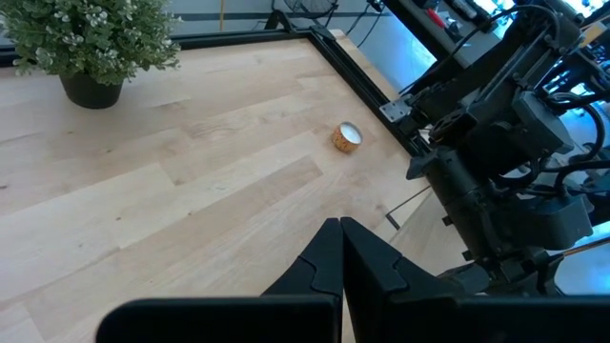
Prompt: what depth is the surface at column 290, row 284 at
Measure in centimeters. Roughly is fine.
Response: approximately 6 cm

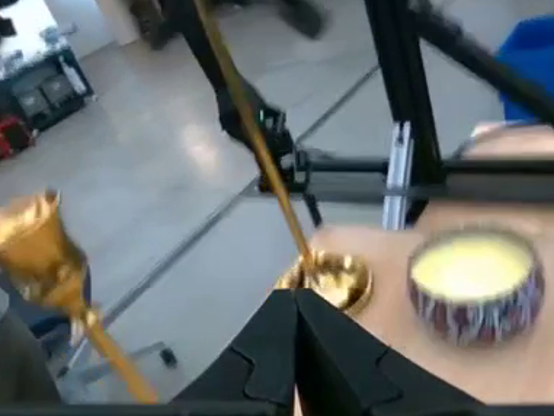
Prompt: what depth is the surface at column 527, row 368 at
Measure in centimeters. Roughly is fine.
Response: approximately 22 cm

